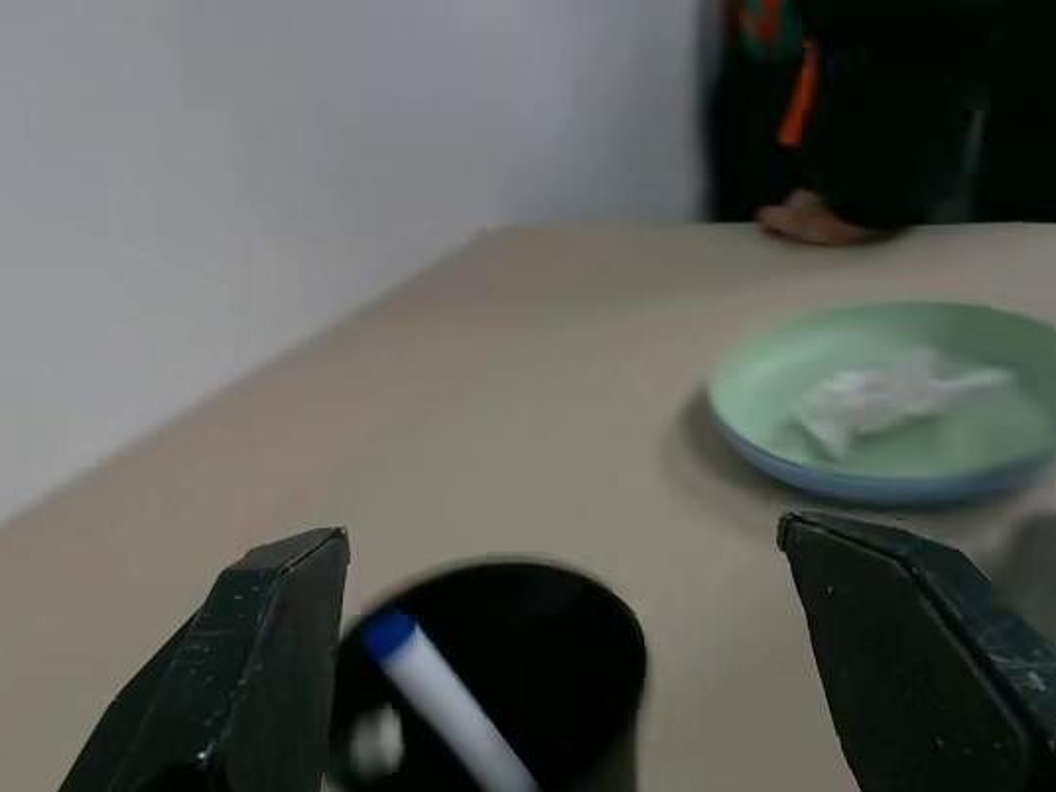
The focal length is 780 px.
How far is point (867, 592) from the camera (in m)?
0.083
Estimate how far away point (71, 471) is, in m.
0.578
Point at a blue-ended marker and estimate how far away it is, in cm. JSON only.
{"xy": [396, 643], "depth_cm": 18.9}
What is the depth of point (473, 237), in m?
0.824
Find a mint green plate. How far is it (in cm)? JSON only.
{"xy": [984, 448], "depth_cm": 37.4}
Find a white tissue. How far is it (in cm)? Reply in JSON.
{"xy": [861, 402], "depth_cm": 42.2}
